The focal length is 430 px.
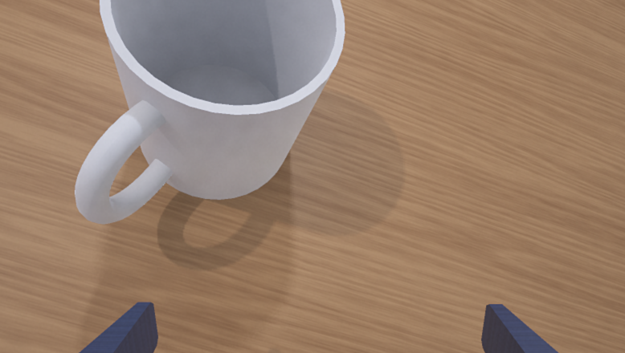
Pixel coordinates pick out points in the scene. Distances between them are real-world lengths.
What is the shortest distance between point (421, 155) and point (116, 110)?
0.547 feet

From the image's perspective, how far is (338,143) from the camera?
23.7cm

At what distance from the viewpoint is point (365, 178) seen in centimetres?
23.5

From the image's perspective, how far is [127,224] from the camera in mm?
196

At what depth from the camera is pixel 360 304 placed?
8.32 inches

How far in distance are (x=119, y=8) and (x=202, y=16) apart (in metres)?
0.06

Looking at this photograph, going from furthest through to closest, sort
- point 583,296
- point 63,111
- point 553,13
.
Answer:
point 553,13
point 583,296
point 63,111

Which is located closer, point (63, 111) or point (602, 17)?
point (63, 111)

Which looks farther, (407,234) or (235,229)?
(407,234)

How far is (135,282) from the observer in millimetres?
189

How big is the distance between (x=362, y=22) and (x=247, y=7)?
0.10 m

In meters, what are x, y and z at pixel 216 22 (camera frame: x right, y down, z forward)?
(-0.044, -0.071, 0.197)

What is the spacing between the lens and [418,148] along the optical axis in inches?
9.84

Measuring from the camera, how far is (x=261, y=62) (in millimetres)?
218

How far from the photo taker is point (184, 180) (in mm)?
189

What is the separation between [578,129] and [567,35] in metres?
0.08

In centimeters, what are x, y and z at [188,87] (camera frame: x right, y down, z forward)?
(-6.4, -4.6, 22.1)
